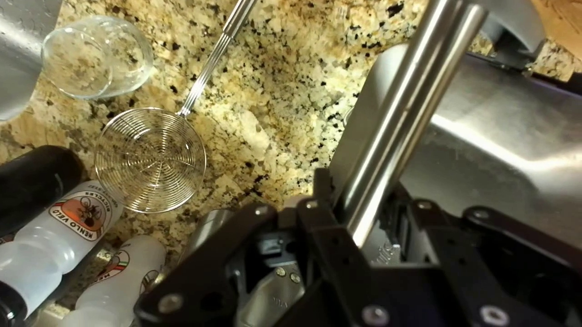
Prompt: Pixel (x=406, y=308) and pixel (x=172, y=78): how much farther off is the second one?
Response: It's 35 centimeters deeper.

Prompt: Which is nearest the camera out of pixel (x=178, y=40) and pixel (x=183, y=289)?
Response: It looks like pixel (x=183, y=289) is nearer.

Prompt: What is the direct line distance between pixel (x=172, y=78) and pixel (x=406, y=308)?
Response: The distance is about 42 centimeters.

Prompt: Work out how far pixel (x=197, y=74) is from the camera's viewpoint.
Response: Estimated at 43 centimeters.

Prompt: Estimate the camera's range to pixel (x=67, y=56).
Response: 38 centimeters, roughly.

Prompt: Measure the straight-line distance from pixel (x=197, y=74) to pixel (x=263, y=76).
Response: Close to 8 centimeters.

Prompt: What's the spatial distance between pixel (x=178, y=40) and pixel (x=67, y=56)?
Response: It comes to 12 centimeters.

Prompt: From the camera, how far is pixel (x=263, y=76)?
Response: The depth is 43 centimeters.

